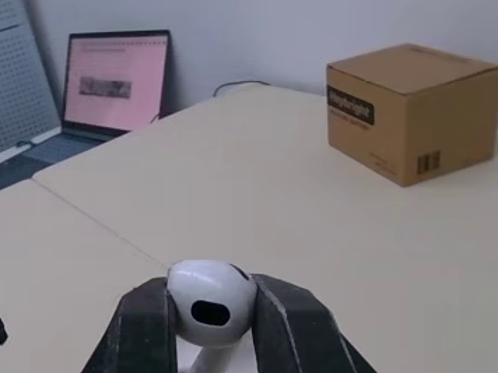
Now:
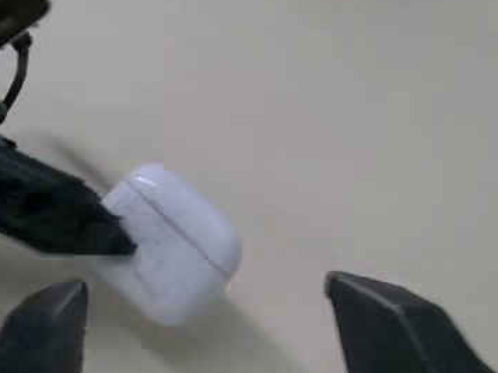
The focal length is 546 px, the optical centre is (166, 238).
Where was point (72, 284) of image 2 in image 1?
on the gripper
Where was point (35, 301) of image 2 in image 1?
on the gripper
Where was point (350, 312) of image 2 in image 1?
on the gripper
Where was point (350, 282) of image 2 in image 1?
on the gripper
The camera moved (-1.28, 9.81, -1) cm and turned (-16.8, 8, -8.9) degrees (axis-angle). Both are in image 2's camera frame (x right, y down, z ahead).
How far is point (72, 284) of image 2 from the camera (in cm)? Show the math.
Same point in image 1: it moves with the camera, so can't triangulate
Estimated depth ≈ 9.9 cm
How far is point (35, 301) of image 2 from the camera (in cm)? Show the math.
Same point in image 1: it moves with the camera, so can't triangulate
Estimated depth ≈ 8.7 cm
